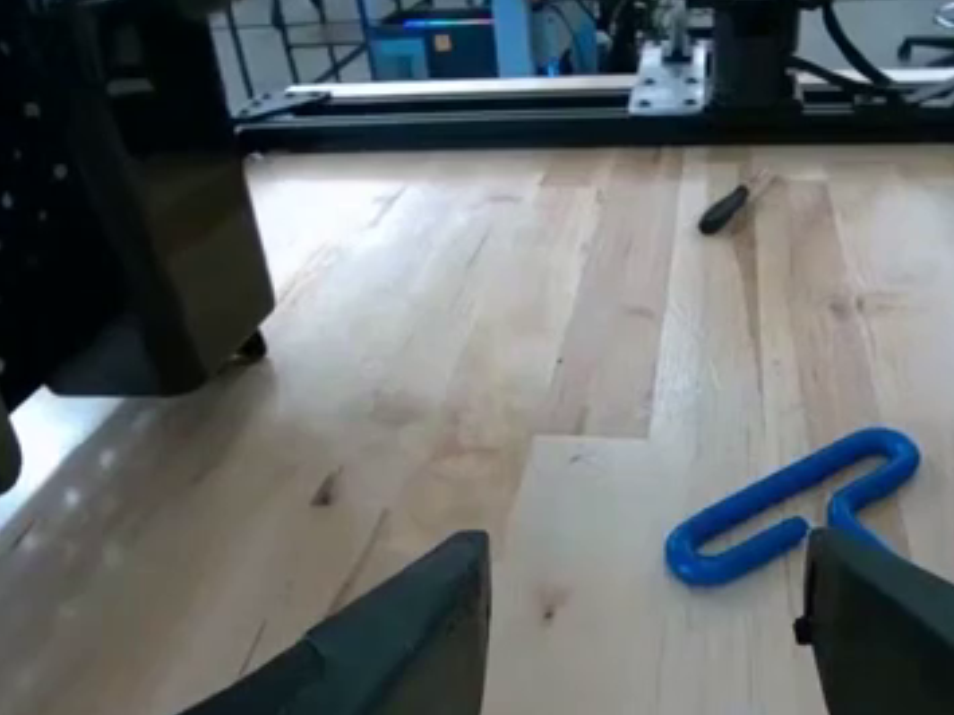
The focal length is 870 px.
**Check whether the end effector's approach axis comes within 40mm of the blue hex key at [794, 503].**
No.

**Approach-axis distance from fingertips to the blue hex key at [794, 503], please. Roughly is fine.**
~172mm.

